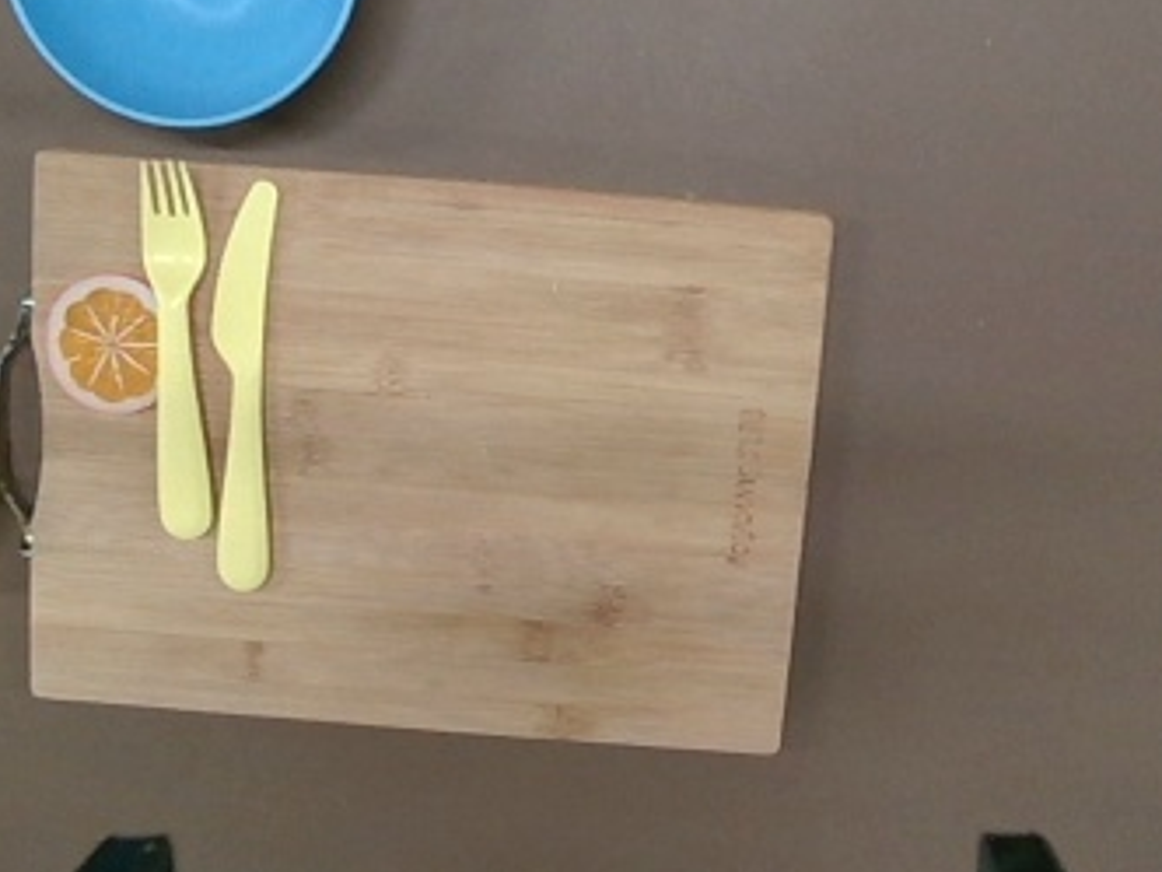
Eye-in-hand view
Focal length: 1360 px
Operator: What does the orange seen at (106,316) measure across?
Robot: 46 mm
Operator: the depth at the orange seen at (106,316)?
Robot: 559 mm
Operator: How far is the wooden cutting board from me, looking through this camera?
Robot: 568 mm
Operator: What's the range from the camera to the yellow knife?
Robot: 556 mm
